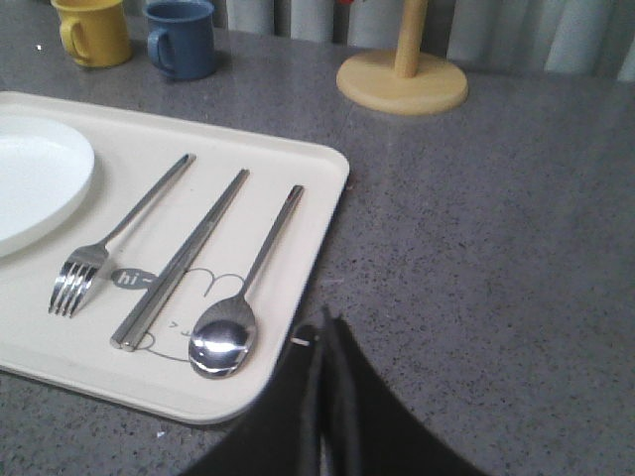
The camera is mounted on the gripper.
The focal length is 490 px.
**How far is the tray at (298, 178) from me, looking through this camera in centimetres? Digits only.**
41.6

**Check: the point at (37, 179) nearer than 20 cm to camera?**
nope

**I'd like the distance from the camera to the point at (370, 50). In centimetres, please. Digits only.**
63.6

